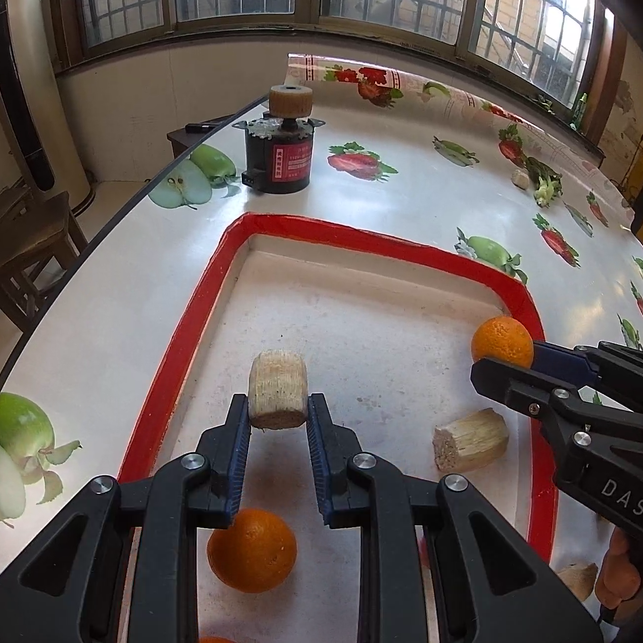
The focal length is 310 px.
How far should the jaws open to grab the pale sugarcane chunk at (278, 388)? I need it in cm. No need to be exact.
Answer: About 2 cm
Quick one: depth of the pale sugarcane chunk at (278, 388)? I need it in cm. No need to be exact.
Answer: About 11 cm
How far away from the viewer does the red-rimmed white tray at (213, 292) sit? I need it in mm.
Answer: About 160 mm
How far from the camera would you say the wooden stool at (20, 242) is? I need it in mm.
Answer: About 660 mm
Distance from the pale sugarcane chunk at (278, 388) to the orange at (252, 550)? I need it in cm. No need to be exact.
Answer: About 6 cm
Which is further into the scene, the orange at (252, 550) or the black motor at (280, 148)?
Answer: The black motor
